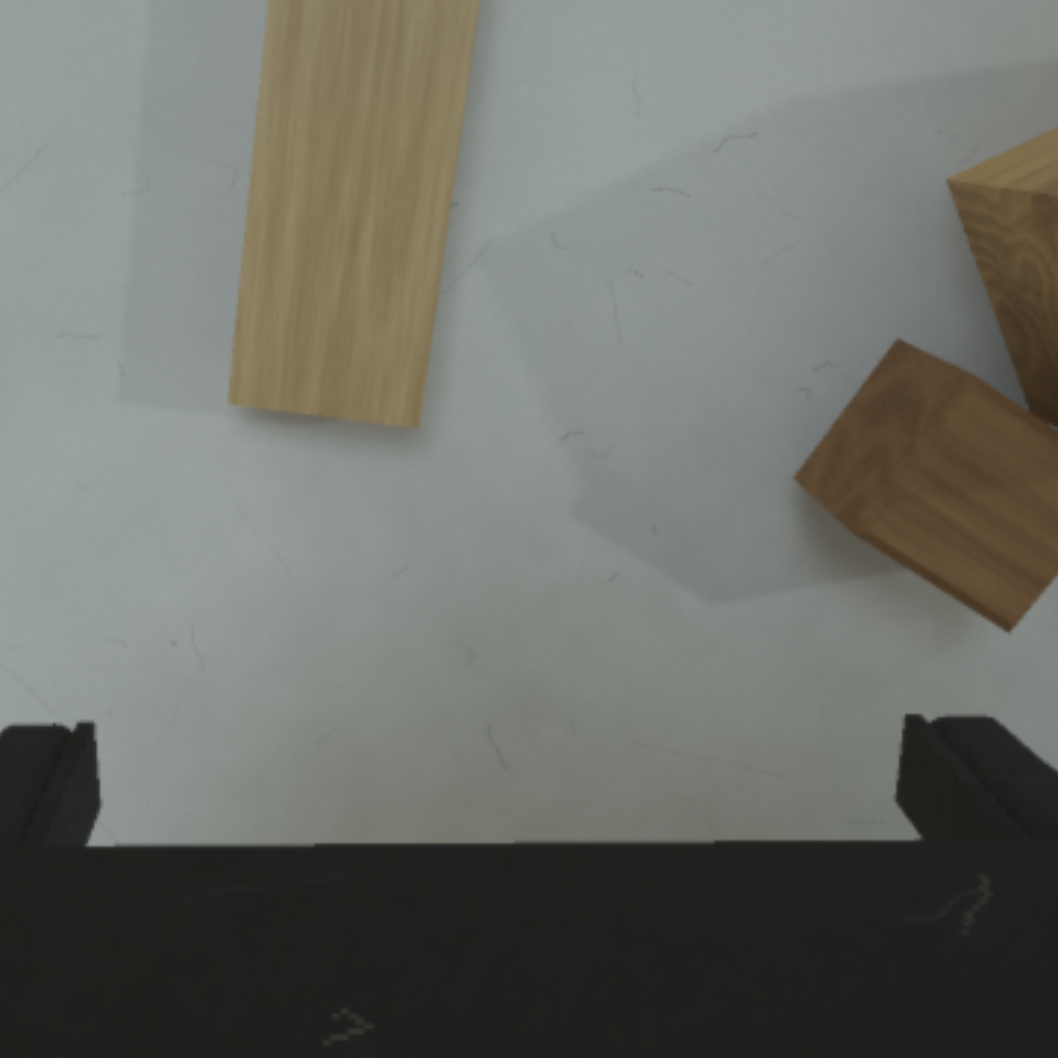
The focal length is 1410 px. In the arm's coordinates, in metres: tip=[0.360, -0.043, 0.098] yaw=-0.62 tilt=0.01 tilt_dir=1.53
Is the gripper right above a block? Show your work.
Block: pixel (351, 204)
Going straight down, the gripper lands at: (447, 468)
Error right in the picture ≈ -0.014 m
Error up in the picture ≈ 0.040 m
Picture right, in the arm's axes = (cos(yaw), sin(yaw)) = (cos(-0.62), sin(-0.62)) = (0.814, -0.581)
Picture up, in the arm's axes = (-sin(yaw), cos(yaw)) = (0.581, 0.814)
Move = error right × picture right + error up × picture up = -0.014 × (0.814, -0.581) + 0.040 × (0.581, 0.814) = (0.012, 0.041) m
Goal = tip + move = (0.360, -0.043) + (0.012, 0.041) = (0.372, -0.002) m
Distance to move = √(0.012² + 0.041²) = 0.043 m
Lined up (within 0.02 m)? 0.043 ≥ 0.02, so no
